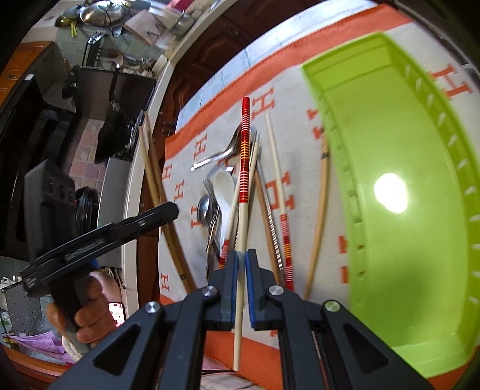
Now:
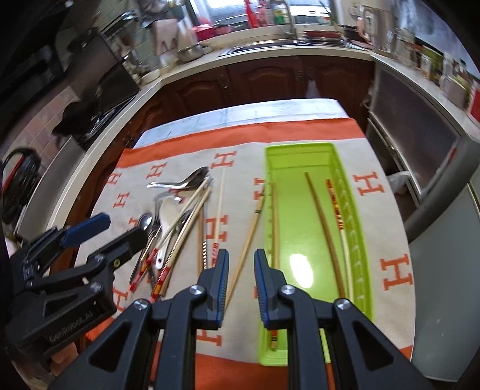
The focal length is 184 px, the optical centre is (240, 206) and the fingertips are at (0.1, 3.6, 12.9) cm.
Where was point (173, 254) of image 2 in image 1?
[238, 239]
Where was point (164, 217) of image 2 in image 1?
[220, 195]
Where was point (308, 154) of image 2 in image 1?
[360, 56]
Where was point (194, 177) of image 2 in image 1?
[238, 137]
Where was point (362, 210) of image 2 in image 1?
[464, 122]
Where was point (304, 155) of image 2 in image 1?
[355, 59]
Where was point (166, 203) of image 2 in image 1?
[219, 179]
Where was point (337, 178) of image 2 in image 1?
[412, 79]
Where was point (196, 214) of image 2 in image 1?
[251, 180]
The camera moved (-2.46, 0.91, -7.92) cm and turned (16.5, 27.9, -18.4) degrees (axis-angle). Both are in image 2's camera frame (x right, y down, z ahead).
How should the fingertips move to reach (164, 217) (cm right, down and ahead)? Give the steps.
Same point in image 1: (220, 195)
Lens distortion: too large to triangulate
Depth ≈ 29.8 cm
Right of the camera ≈ -13.3 cm
Down from the camera ≈ 1.8 cm
Offset = (right, down, depth) − fingertips = (-13.3, 1.8, 29.8) − (0.1, 3.6, 12.9) = (-13.4, -1.8, 16.9) cm
Would closing now pinch that exact spot? no
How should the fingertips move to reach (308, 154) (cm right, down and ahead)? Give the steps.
Same point in image 1: (360, 56)
Lens distortion: too large to triangulate
Depth ≈ 28.2 cm
Right of the camera ≈ 11.2 cm
Down from the camera ≈ -8.7 cm
Offset = (right, down, depth) − fingertips = (11.2, -8.7, 28.2) − (0.1, 3.6, 12.9) = (11.1, -12.3, 15.3) cm
Would closing now pinch that exact spot? no
